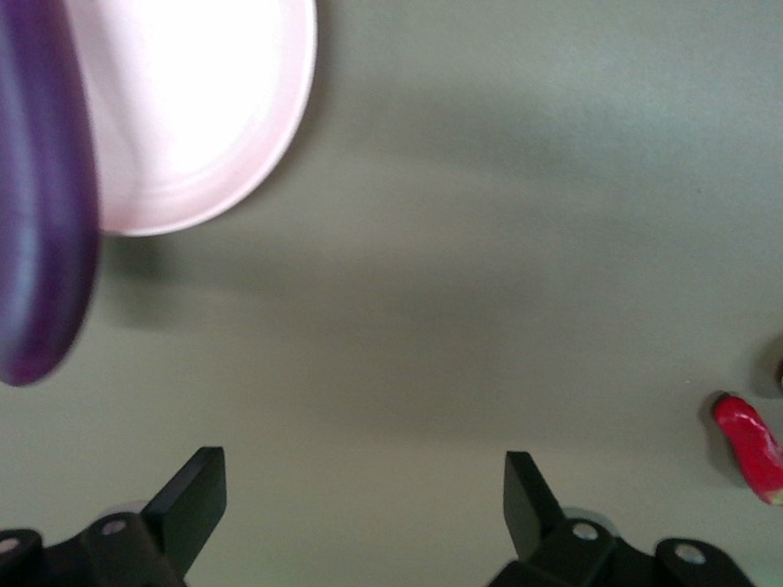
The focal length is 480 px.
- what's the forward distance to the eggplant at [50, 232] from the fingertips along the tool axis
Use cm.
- 4.8 cm
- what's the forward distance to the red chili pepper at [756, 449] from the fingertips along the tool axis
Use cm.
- 19.5 cm
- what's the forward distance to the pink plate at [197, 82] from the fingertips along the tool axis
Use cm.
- 8.3 cm
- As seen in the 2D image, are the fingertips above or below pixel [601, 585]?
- above
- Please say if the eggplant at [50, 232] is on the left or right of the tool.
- left
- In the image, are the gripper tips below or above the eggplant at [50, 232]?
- below
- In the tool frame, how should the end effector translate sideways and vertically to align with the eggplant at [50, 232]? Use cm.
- left 14.0 cm, up 8.7 cm
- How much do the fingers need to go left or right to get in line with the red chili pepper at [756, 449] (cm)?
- right 29.0 cm
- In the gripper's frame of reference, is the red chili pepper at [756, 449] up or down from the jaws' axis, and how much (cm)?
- down 7.2 cm
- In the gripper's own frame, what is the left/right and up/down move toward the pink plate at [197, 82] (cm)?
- left 8.8 cm, up 16.3 cm
